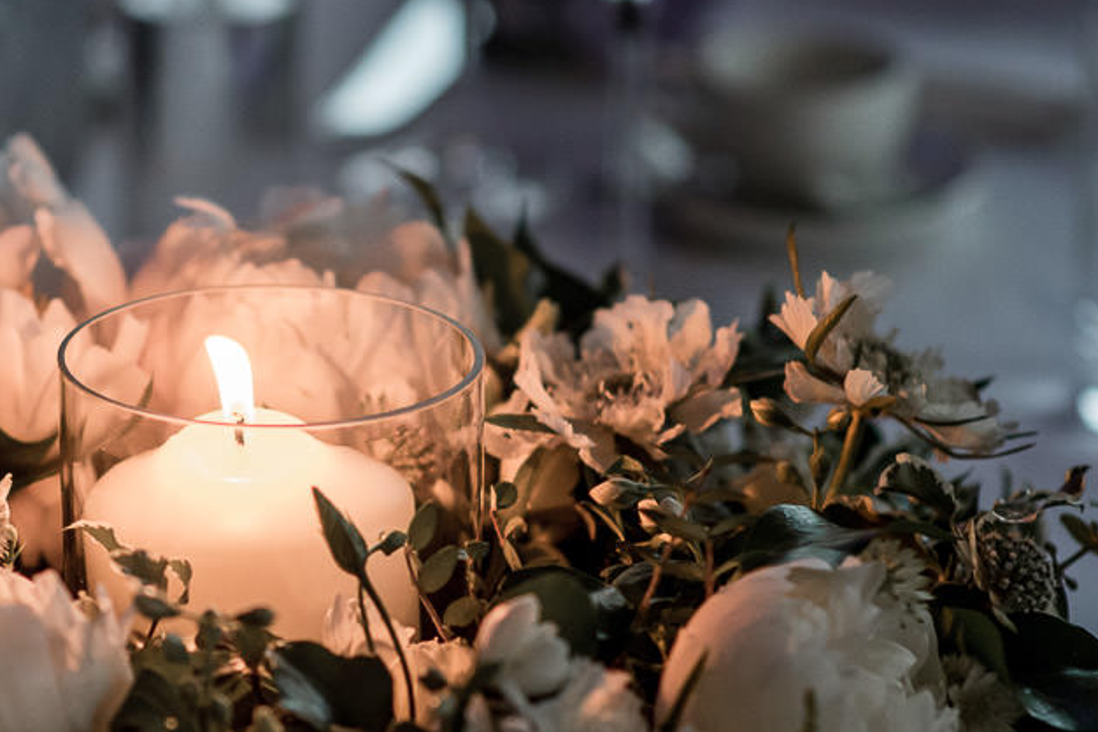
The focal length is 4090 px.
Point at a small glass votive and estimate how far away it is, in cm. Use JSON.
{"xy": [265, 439], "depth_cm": 90.5}
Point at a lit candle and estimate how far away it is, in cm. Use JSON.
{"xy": [249, 508], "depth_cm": 91.1}
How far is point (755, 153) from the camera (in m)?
1.449
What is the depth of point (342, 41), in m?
1.667
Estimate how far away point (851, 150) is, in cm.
144.2
